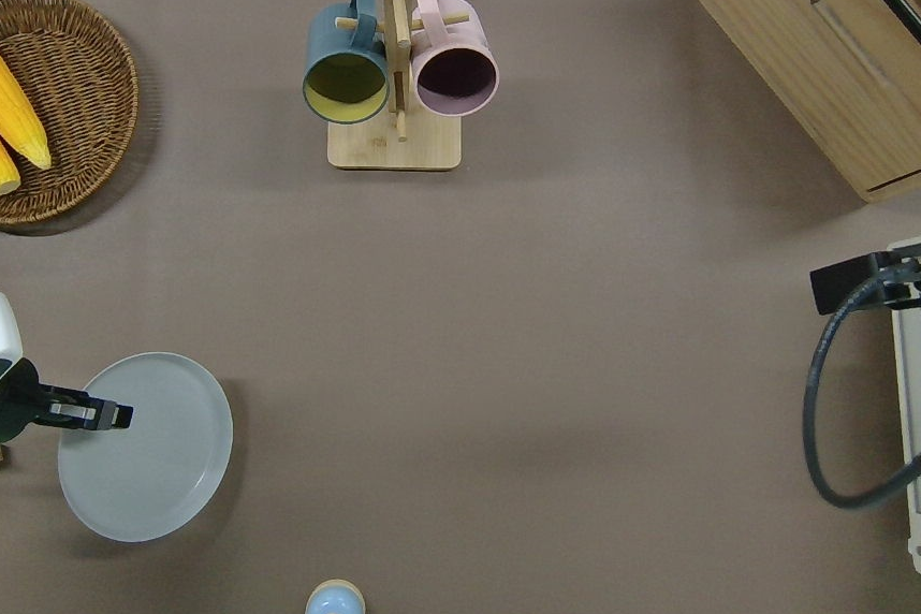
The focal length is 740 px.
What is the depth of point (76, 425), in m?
0.682
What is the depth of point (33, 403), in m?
0.622
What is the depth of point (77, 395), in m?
0.682
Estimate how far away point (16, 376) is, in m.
0.615
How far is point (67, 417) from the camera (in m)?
0.653
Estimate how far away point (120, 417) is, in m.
0.727
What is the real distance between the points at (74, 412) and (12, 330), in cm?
11.2
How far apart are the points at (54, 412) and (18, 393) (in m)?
0.040
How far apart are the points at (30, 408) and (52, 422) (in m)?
0.045
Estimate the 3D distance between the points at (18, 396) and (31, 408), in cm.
1.7
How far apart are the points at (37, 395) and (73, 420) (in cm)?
6.7
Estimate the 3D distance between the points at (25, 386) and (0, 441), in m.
0.051
